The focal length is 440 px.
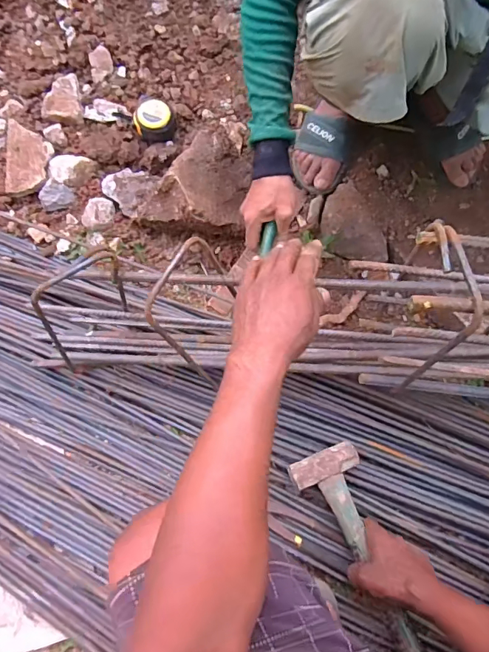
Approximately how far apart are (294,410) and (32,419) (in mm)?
421

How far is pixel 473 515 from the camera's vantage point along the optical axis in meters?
0.662

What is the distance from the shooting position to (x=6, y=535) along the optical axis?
25.23 inches

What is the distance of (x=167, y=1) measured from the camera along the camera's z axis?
0.843 m

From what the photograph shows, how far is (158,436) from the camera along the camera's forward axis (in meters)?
0.691

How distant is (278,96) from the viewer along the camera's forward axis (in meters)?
0.589

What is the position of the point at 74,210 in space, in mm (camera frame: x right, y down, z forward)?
(-328, -224, 841)

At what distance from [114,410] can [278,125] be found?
1.618 ft

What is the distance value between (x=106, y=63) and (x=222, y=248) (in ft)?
1.402

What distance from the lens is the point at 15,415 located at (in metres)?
0.712

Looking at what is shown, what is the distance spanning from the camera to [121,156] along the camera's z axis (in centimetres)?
83.0

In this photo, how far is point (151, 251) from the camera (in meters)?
0.834

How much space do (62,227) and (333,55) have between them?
59.1 centimetres

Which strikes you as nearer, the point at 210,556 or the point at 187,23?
the point at 210,556

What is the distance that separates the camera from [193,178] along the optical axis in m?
0.723

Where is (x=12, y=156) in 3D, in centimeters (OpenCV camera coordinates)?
(-44.3, -32.4, 83.1)

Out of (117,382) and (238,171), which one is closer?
(117,382)

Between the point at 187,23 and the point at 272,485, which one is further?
the point at 187,23

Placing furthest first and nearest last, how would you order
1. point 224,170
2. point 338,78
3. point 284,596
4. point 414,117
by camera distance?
point 414,117 > point 224,170 > point 338,78 > point 284,596

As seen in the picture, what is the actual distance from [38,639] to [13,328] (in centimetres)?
46.2

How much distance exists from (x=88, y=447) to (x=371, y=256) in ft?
1.873

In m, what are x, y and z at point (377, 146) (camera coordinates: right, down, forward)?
(0.256, -0.346, 0.842)

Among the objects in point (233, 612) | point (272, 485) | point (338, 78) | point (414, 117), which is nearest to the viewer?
point (233, 612)
